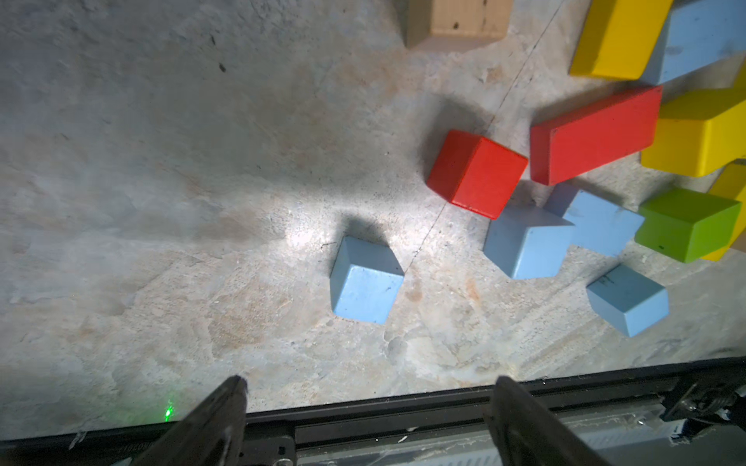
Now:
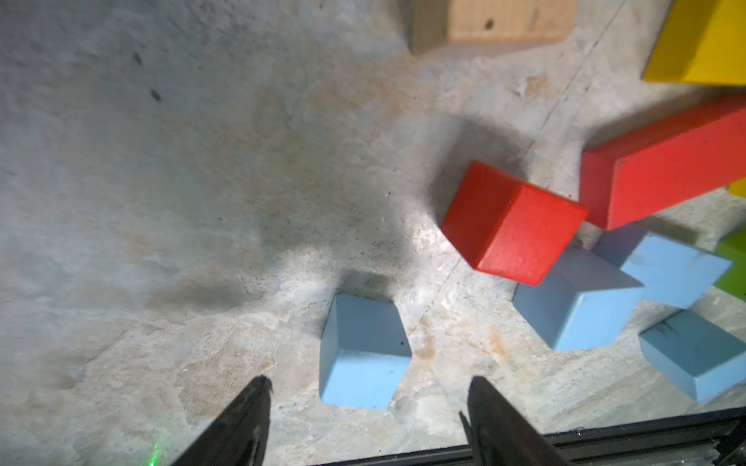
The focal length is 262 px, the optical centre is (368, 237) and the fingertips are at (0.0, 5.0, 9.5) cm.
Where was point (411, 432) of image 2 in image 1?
[402, 374]
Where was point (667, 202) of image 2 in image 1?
[592, 164]
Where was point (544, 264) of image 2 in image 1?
[500, 200]
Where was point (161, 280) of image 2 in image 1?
[207, 217]
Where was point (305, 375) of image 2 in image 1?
[315, 312]
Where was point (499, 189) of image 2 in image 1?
[467, 143]
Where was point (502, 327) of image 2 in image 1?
[475, 275]
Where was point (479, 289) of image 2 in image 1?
[456, 238]
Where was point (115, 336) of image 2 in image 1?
[164, 266]
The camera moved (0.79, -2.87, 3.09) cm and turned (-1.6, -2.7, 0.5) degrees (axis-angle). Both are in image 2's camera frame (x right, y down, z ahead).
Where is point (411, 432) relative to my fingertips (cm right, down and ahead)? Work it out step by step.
Same point in image 1: (402, 374)
Lens distortion: small
With the camera's turn undone = (402, 374) rotated by (1.6, 2.7, -0.5) degrees = (415, 365)
Parallax in y = 365 - 432 = -67 px
Pixels from centre = 365 - 237 = 128 px
Depth = (focal length × move down - pixels from centre × move ahead) / parallax = (262 × (-2.87) - 128 × 3.09) / (-67) = (-751.94 - 395.52) / (-67) = -1147.46 / (-67) = 17.1 cm
Right of the camera ≈ 2.9 cm
Down from the camera ≈ 11.9 cm
From the fingertips = (right, down, depth) - fingertips = (2.9, 11.9, 17.1) - (0.0, 5.0, 9.5) = (2.9, 6.9, 7.6) cm
Would closing now pinch that exact spot? no
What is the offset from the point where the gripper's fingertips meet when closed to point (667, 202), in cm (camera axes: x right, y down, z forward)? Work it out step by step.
Same point in image 1: (592, 164)
Lens distortion: small
With the camera's turn undone = (592, 164) rotated by (1.6, 2.7, -0.5) degrees = (616, 151)
Parallax in x = 616 - 667 = -51 px
Pixels from centre = 616 - 368 = 248 px
Depth = (focal length × move right - pixels from centre × move ahead) / parallax = (262 × 0.79 - 248 × 3.09) / (-51) = (206.98 - 766.32) / (-51) = -559.34 / (-51) = 11.0 cm
Right of the camera = (x - centre x) × depth / focal length = (667 - 368) × 11.0 / 262 = 12.6 cm
Down from the camera = (y - centre y) × depth / focal length = (202 - 237) × 11.0 / 262 = -1.5 cm
From the fingertips = (right, down, depth) - fingertips = (12.6, -1.5, 11.0) - (0.0, 5.0, 9.5) = (12.6, -6.5, 1.5) cm
Would closing now pinch that exact spot? no
